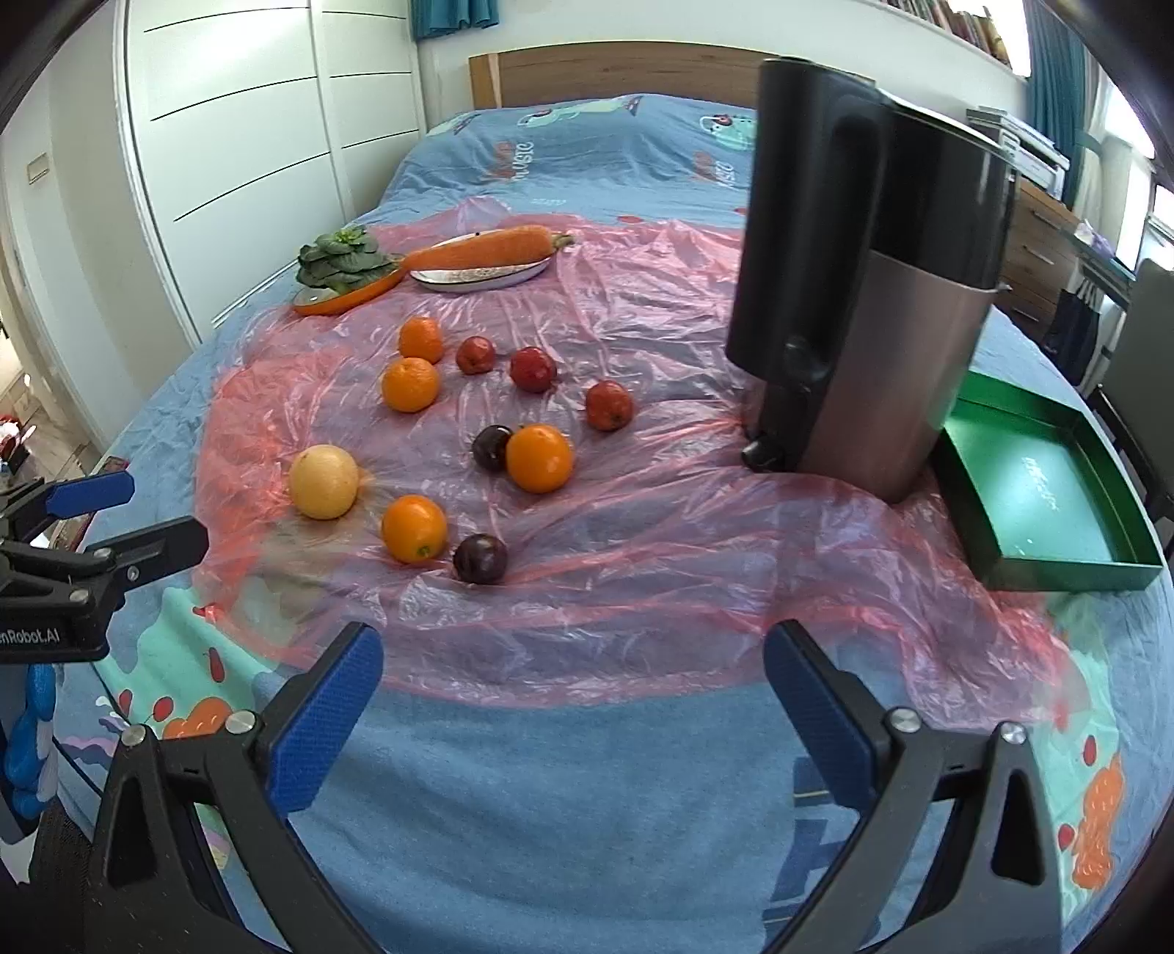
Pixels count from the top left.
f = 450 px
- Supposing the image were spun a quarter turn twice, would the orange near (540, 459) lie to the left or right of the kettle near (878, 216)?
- right
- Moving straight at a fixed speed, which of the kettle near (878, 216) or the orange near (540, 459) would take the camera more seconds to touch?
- the orange
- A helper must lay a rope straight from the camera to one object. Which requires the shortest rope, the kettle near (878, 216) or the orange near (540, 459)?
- the kettle
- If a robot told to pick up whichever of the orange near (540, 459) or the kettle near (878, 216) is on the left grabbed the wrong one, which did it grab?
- the kettle
